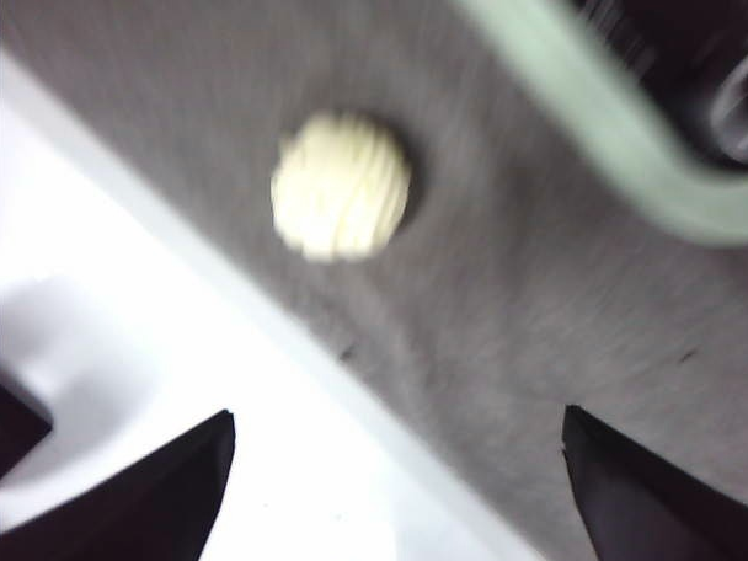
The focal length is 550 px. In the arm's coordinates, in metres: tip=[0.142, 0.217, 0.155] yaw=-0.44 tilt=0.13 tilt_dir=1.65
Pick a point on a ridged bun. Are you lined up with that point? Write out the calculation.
Ridged bun: at (340, 185)
Going straight down, the gripper lands at: (418, 285)
Offset right in the image: about -0.030 m
Offset up in the image: about 0.045 m
Image right, in the arm's axes = (cos(yaw), sin(yaw)) = (cos(-0.44), sin(-0.44)) = (0.905, -0.426)
Image up, in the arm's axes = (-sin(yaw), cos(yaw)) = (0.426, 0.905)
Move = offset right * image right + offset up * image up = -0.030 * (0.905, -0.426) + 0.045 * (0.426, 0.905) = (-0.008, 0.054) m
Goal = tip + move = (0.142, 0.217) + (-0.008, 0.054) = (0.134, 0.271) m
Length of the move = sqrt((-0.008)^2 + 0.054^2) = 0.055 m
Lined up (within 0.02 m)? 0.055 >= 0.02, so no
